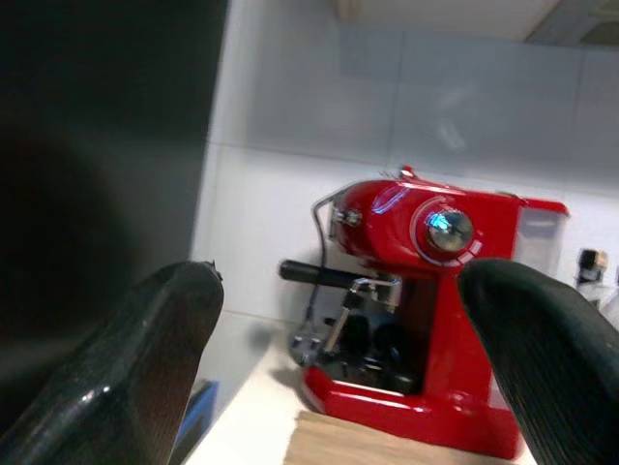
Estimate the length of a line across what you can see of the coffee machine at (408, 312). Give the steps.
Actual span ≈ 27.4 cm
Edge pixels: (384, 430), (436, 182)
Apparent span = √((436 − 384)² + (430 − 182)²) = 253 px
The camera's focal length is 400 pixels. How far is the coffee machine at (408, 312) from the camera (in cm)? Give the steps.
Depth = focal length × actual span ÷ apparent span = 400 × 27.4 ÷ 253 = 43.3 cm
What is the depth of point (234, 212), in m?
0.670
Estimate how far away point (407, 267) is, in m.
0.435
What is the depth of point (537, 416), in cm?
7.1
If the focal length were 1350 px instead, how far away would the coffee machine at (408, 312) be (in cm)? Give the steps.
Depth = focal length × actual span ÷ apparent span = 1350 × 27.4 ÷ 253 = 146.2 cm
